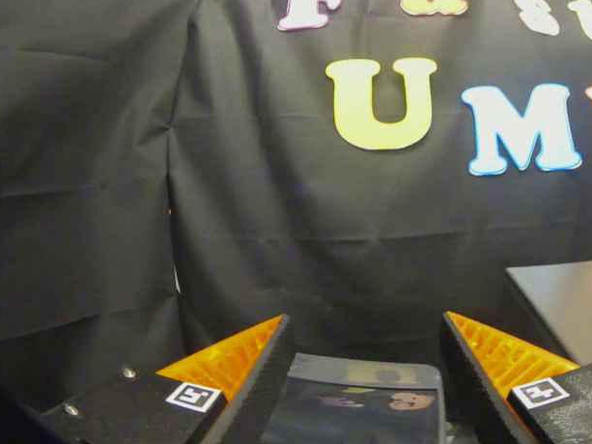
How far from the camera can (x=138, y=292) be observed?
74.1cm

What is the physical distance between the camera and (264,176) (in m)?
0.877

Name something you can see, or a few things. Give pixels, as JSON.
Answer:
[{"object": "black cloth wall", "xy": [55, 195]}]

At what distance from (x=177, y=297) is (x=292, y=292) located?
13.33 inches

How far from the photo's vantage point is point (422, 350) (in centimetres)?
84.3

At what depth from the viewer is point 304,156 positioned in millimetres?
855

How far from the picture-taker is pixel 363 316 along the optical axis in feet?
2.862

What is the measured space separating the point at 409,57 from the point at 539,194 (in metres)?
0.615

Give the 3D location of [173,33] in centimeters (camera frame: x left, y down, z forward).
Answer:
(45.8, -67.4, 81.2)

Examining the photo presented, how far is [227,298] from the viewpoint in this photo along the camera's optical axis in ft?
2.906

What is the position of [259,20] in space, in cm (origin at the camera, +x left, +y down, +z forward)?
(16.7, -73.2, 83.2)

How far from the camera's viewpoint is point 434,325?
829 mm

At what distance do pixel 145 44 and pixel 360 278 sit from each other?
102.6cm

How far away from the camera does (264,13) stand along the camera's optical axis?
32.80 inches

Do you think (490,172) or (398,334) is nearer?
(490,172)

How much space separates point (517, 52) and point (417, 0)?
394 millimetres
